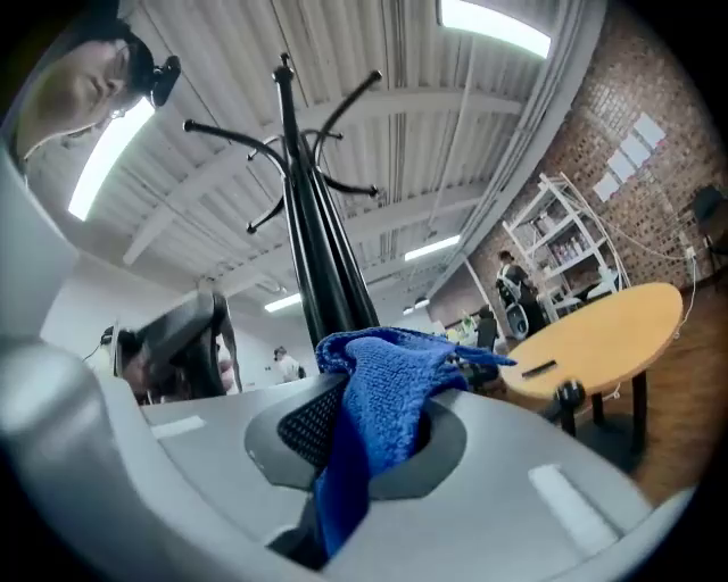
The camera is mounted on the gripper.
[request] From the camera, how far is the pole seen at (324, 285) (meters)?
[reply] That's 0.153 meters.
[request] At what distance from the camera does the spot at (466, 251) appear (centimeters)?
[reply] The depth is 431.5 centimeters.
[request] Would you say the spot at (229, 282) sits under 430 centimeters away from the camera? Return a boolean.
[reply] true
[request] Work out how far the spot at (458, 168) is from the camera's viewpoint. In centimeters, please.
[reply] Maybe 223.9 centimeters.
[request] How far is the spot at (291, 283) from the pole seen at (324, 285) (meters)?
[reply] It's about 4.144 meters.
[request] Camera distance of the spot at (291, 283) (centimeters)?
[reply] 396.0 centimeters or so.
